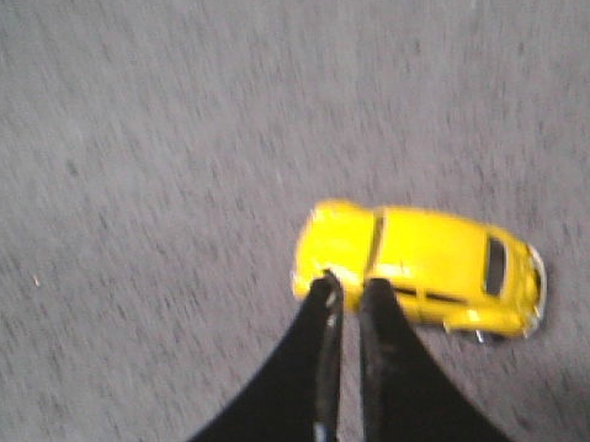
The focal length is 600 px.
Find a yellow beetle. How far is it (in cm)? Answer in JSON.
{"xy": [460, 273], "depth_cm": 23.7}
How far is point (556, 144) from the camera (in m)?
0.31
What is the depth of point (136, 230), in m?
0.30
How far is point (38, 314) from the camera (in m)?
0.28
